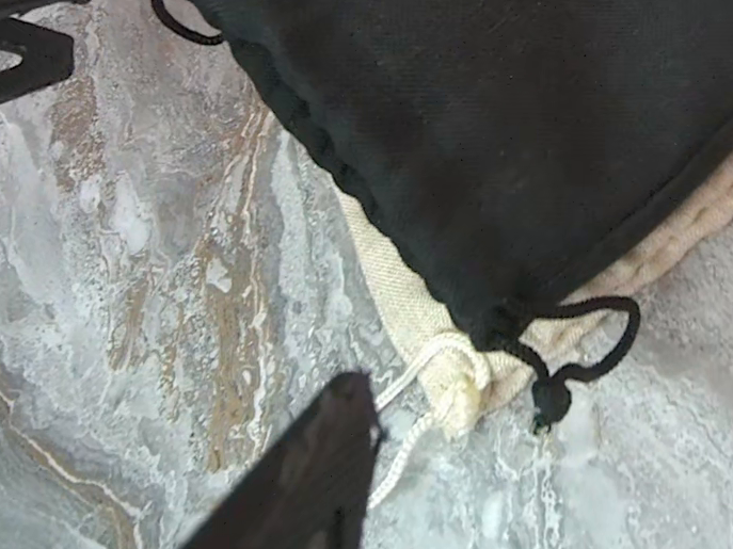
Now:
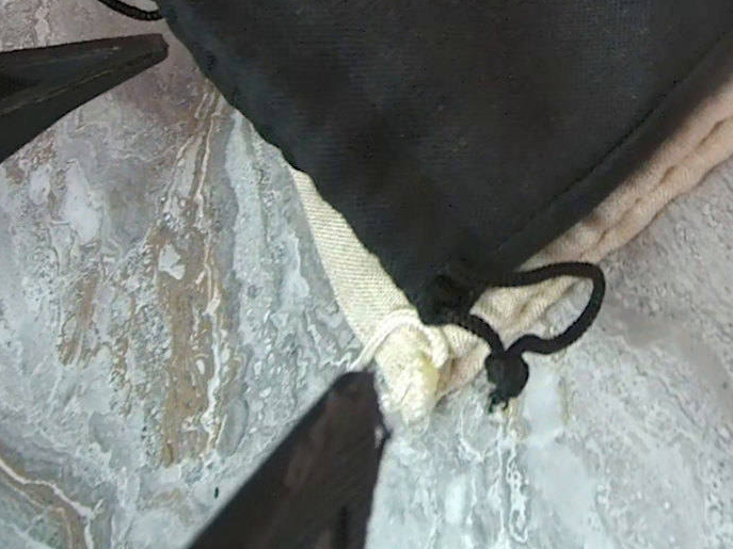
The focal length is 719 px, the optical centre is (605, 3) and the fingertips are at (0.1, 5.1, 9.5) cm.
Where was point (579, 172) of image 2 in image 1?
[624, 213]
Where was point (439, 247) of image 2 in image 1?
[497, 281]
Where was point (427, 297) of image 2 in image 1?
[482, 326]
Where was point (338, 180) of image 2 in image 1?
[412, 218]
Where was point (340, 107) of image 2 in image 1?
[415, 151]
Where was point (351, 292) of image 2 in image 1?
[397, 313]
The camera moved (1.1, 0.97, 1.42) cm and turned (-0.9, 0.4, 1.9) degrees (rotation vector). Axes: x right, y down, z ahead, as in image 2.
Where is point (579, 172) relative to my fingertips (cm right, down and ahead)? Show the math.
Same point in image 1: (624, 213)
Lens distortion: small
With the camera's turn undone = (624, 213) rotated by (0.9, -0.4, -1.9) degrees = (626, 200)
Parallax in x = 626 - 579 = 47 px
Pixels from centre = 626 - 605 = 21 px
Depth = (focal length · move right - pixels from centre · move ahead) / parallax = (719 · 1.1 - 21 · 1.42) / 47 = (790.9 - 29.82) / 47 = 761.08 / 47 = 16.2 cm
Right of the camera ≈ -0.6 cm
Down from the camera ≈ 3.6 cm
From the fingertips = (right, down, depth) - fingertips = (-0.6, 3.6, 16.2) - (0.1, 5.1, 9.5) = (-0.7, -1.5, 6.7) cm
Would the fingertips close on that exact spot? no
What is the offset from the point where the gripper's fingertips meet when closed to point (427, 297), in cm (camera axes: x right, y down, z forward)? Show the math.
Same point in image 1: (482, 326)
Lens distortion: small
With the camera's turn undone = (482, 326) rotated by (0.9, -0.4, -1.9) degrees = (488, 317)
Parallax in x = 488 - 427 = 61 px
Pixels from centre = 488 - 605 = -117 px
Depth = (focal length · move right - pixels from centre · move ahead) / parallax = (719 · 1.1 - (-117) · 1.42) / 61 = (790.9 - (-166.14)) / 61 = 957.04 / 61 = 15.7 cm
Right of the camera ≈ -3.9 cm
Down from the camera ≈ 6.0 cm
From the fingertips = (right, down, depth) - fingertips = (-3.9, 6.0, 15.7) - (0.1, 5.1, 9.5) = (-4.0, 0.9, 6.2) cm
Would the fingertips close on that exact spot? no
